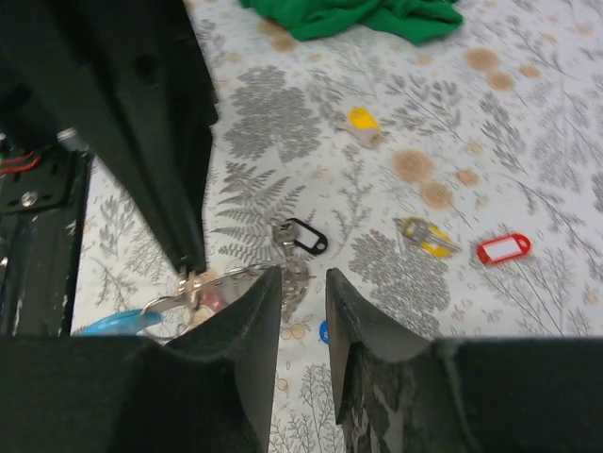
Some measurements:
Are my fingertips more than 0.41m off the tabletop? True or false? false
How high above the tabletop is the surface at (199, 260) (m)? about 0.170m
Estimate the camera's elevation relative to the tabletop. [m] about 0.309m
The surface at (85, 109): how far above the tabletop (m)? about 0.220m
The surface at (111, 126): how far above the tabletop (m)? about 0.214m
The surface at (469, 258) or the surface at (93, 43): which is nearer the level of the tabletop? the surface at (469, 258)
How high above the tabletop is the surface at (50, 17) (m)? about 0.244m
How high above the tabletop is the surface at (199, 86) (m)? about 0.192m
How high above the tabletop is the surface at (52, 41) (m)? about 0.239m
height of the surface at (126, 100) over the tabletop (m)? about 0.219m
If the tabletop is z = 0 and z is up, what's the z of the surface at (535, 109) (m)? about 0.000m
